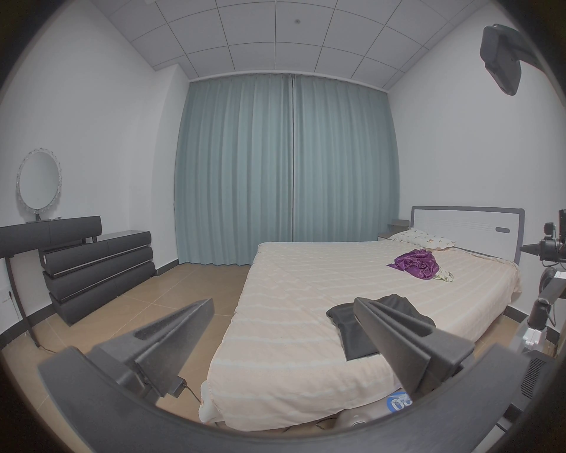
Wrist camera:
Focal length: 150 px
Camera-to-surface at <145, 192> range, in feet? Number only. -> 4.5
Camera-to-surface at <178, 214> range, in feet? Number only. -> 6.2
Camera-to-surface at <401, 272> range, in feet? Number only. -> 2.4
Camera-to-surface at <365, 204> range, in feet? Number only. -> 6.6
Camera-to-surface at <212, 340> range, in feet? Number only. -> 2.4
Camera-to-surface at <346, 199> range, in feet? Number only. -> 6.5
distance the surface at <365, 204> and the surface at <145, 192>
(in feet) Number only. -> 9.3
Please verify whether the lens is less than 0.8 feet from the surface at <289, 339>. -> Nope
